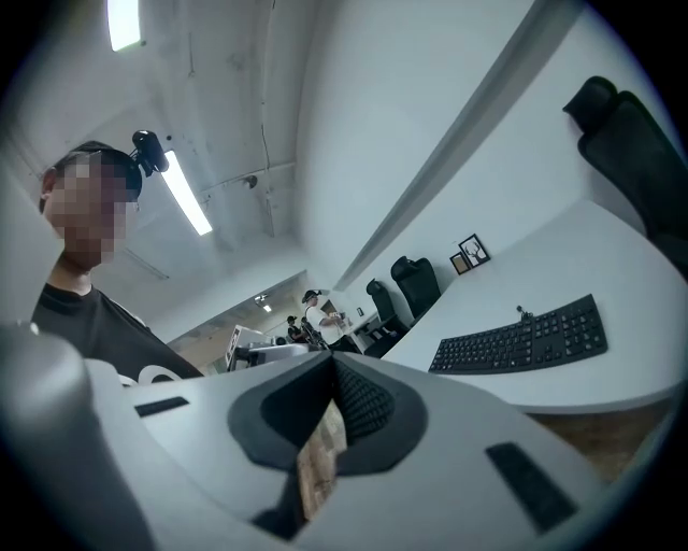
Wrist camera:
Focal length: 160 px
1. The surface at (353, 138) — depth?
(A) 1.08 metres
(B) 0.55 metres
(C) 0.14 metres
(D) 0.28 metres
(A) 1.08 metres
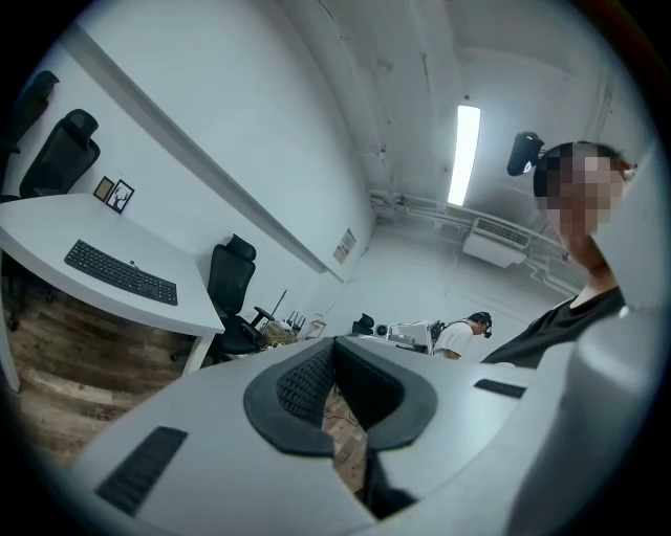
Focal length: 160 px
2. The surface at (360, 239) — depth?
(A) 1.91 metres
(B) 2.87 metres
(B) 2.87 metres
